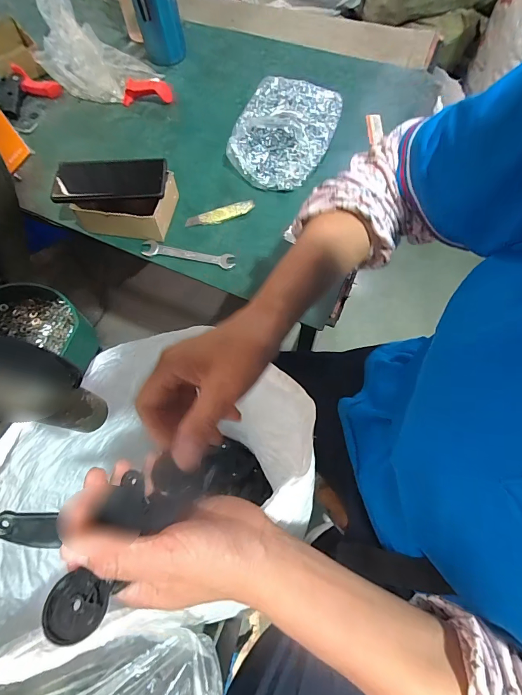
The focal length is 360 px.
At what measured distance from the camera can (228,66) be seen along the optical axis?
26.45 inches

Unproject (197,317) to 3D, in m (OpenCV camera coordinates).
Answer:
(-0.233, -0.110, 1.283)

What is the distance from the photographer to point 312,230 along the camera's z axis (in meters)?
0.294

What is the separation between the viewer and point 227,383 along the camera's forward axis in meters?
0.242

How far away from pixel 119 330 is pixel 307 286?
106.6cm

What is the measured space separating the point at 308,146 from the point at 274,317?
45.2 cm

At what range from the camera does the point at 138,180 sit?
47.2 centimetres

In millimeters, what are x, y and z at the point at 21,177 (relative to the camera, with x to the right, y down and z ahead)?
(-371, -264, 531)

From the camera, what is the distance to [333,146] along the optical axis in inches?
24.29

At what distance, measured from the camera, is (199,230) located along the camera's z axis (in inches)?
20.76

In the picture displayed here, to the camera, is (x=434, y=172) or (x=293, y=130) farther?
(x=293, y=130)

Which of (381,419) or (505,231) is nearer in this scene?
(505,231)

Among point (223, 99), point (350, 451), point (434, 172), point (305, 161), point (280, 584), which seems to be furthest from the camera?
point (223, 99)

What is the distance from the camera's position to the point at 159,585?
207 mm

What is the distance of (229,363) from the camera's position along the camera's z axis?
0.244m

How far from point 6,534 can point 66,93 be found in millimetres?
687

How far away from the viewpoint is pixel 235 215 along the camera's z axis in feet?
1.748

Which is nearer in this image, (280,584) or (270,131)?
(280,584)

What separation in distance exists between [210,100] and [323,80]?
23.9 cm

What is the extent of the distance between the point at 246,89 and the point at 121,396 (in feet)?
1.960

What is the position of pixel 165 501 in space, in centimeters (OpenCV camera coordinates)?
(-6.9, 10.9, 25.8)

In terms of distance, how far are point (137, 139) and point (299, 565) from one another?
2.109 ft

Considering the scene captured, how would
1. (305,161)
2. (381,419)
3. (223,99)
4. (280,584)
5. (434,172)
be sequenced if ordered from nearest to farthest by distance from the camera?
(280,584) → (434,172) → (381,419) → (305,161) → (223,99)
